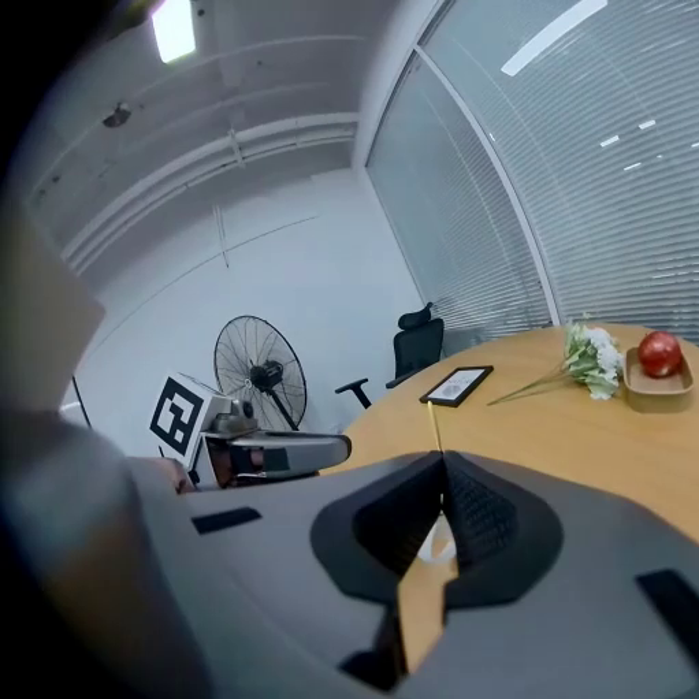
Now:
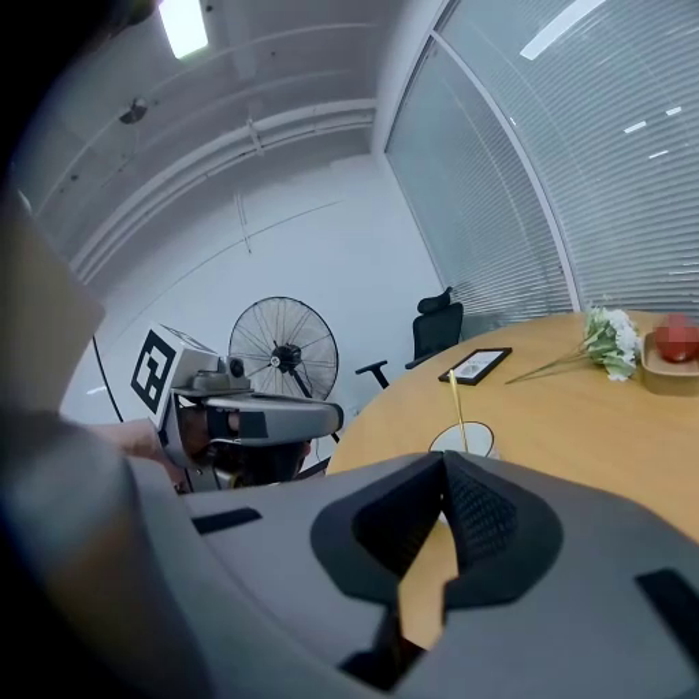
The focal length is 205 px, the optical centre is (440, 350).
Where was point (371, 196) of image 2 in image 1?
[351, 211]
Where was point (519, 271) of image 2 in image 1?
[498, 286]
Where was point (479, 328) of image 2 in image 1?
[460, 344]
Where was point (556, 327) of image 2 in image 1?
[536, 343]
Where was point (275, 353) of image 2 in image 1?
[251, 373]
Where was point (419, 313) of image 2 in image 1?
[399, 329]
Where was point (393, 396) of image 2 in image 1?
[375, 416]
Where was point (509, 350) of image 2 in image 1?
[490, 369]
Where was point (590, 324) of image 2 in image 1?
[570, 343]
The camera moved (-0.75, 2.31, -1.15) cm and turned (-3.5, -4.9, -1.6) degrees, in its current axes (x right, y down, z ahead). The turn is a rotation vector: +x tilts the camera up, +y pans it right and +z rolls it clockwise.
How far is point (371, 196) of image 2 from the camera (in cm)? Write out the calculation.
Same point in image 1: (351, 211)
Lens distortion: too large to triangulate
Depth by eye ≈ 147.4 cm
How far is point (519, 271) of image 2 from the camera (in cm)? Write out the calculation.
Same point in image 1: (498, 286)
Lens distortion: small
With the camera's turn undone = (498, 286) rotated by (3.5, 4.9, 1.6) degrees = (521, 272)
Disparity in x = 521 − 519 = 2 px, too small to triangulate
Depth by eye ≈ 94.7 cm
